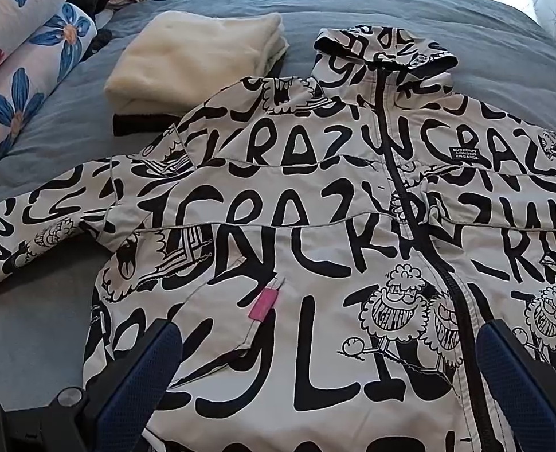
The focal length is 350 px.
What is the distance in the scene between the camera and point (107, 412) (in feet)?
0.219

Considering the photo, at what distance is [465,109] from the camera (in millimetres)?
500

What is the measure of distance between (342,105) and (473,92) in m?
0.260

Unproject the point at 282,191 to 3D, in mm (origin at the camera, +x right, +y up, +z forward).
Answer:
(5, 42, 427)

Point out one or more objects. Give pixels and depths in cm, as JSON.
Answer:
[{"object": "white hooded jacket", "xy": [327, 248], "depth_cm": 34.9}, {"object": "bed", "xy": [527, 63], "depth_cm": 62.0}, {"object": "folded cream garment", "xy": [195, 63], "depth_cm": 53.3}]

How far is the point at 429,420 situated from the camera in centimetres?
19.5

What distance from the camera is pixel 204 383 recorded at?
25.2 centimetres

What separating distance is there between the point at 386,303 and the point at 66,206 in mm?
443

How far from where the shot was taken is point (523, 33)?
75.0 centimetres

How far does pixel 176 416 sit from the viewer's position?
0.226 meters

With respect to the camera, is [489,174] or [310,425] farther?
[489,174]

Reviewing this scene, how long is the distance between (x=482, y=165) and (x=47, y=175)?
69.7 centimetres

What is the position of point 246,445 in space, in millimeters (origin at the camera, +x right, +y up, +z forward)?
(-26, -145, 203)

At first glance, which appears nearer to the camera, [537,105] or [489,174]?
[489,174]

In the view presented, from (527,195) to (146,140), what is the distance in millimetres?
575

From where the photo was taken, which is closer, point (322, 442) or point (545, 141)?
point (322, 442)

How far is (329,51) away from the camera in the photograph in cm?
59.9

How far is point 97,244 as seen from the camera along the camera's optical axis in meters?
0.393
